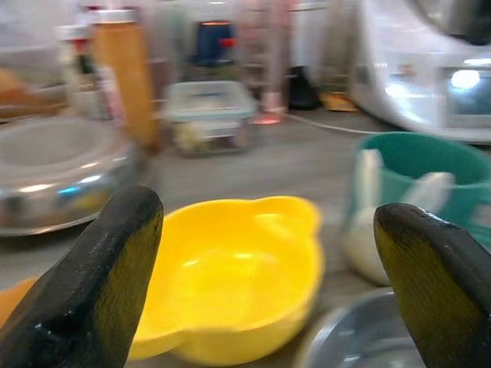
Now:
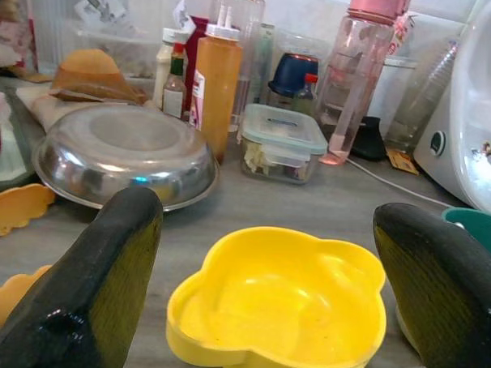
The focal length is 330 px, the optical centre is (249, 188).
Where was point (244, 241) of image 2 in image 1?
[177, 224]
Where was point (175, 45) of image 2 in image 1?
[76, 42]
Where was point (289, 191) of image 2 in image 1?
[230, 161]
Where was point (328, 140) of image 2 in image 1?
[260, 100]
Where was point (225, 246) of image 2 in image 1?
hidden
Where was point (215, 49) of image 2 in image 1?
[111, 36]
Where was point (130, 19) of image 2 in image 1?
[26, 25]
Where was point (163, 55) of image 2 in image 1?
[65, 56]
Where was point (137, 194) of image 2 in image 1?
on the gripper
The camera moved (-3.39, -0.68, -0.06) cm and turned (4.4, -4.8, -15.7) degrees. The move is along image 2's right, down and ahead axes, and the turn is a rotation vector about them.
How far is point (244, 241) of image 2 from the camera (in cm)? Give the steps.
Same point in image 1: (177, 224)
Lens distortion: small
With the camera's turn undone = (177, 224) rotated by (-4.4, 4.8, 15.7) degrees = (194, 232)
Disparity in x = 194 − 244 = -50 px
Pixels from centre = 194 − 249 = -55 px
Depth = (focal length × move right − pixels from centre × move ahead) / disparity = (330 × (-3.39) − (-55) × (-0.06)) / (-50) = (-1118.7 − 3.3) / (-50) = -1122 / (-50) = 22.4 cm
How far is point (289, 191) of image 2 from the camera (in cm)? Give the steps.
Same point in image 1: (230, 161)
Lens distortion: small
With the camera's turn undone = (230, 161) rotated by (-4.4, 4.8, 15.7) degrees = (262, 186)
Disparity in x = 262 − 289 = -27 px
Pixels from centre = 262 − 249 = 13 px
Depth = (focal length × move right − pixels from centre × move ahead) / disparity = (330 × (-3.39) − 13 × (-0.06)) / (-27) = (-1118.7 − (-0.78)) / (-27) = -1117.92 / (-27) = 41.4 cm
